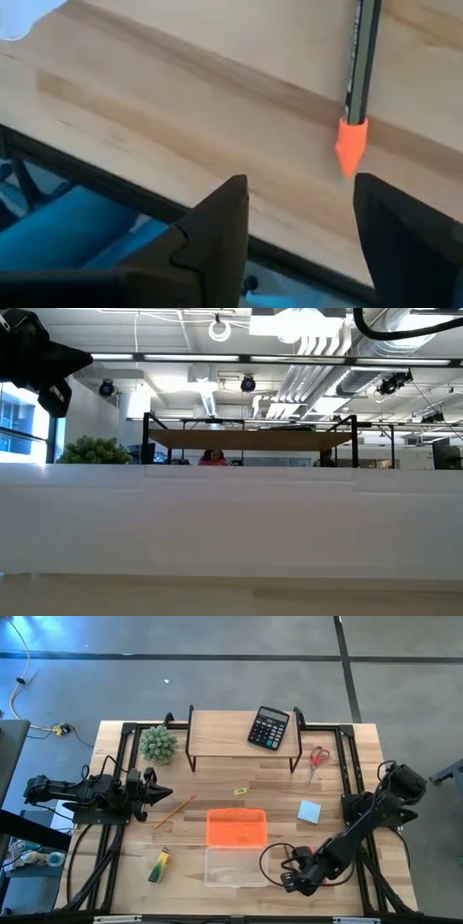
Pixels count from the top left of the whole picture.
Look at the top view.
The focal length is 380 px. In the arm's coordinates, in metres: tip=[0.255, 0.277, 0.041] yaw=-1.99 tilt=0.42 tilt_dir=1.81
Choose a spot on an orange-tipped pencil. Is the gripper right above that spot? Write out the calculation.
Orange-tipped pencil: at (364, 41)
Where the gripper would land: (339, 108)
Gap right in the image ≈ 0.006 m
Gap up in the image ≈ 0.027 m
Image right, in the arm's axes = (cos(yaw), sin(yaw)) = (cos(-1.99), sin(-1.99)) = (-0.407, -0.913)
Image up, in the arm's axes = (-sin(yaw), cos(yaw)) = (0.913, -0.407)
Move = gap right · image right + gap up · image up = 0.006 · (-0.407, -0.913) + 0.027 · (0.913, -0.407) = (0.022, -0.016) m
New position = tip + move = (0.255, 0.277) + (0.022, -0.016) = (0.277, 0.261) m
Length of the move = √(0.022² + (-0.016)²) = 0.027 m
Lined up (within 0.02 m)? 0.027 ≥ 0.02, so no
